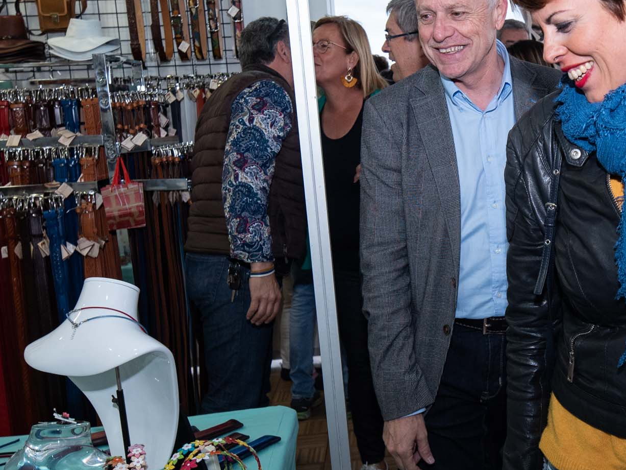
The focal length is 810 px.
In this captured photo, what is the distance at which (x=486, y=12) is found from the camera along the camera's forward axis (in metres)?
1.56

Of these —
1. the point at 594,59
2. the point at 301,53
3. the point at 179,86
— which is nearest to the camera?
the point at 594,59

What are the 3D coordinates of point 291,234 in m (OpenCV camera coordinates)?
(-0.07, 0.00, 2.59)

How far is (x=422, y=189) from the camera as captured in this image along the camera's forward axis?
5.33 ft

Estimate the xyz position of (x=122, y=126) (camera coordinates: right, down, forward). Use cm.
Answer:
(-88, -50, 369)

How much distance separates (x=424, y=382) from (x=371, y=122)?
54cm

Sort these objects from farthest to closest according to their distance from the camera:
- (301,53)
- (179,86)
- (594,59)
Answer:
(179,86) → (301,53) → (594,59)

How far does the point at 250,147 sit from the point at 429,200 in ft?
3.03

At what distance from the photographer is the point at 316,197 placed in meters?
1.62

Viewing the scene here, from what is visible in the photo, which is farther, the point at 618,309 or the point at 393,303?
the point at 393,303

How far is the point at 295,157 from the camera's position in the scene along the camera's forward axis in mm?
2534

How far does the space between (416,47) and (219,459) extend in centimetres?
149

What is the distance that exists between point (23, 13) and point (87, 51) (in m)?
1.11

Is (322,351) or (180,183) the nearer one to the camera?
(322,351)

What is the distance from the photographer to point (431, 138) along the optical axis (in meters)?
1.62

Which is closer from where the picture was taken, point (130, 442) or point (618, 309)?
point (618, 309)

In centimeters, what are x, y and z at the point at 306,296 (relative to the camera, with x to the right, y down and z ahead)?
(-3, 29, 387)

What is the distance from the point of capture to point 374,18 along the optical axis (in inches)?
286

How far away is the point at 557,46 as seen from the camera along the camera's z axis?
1.07 metres

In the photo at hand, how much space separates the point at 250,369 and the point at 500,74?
137cm

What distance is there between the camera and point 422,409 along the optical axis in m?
1.65

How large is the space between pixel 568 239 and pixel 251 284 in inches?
57.7

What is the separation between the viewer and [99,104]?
11.1 feet
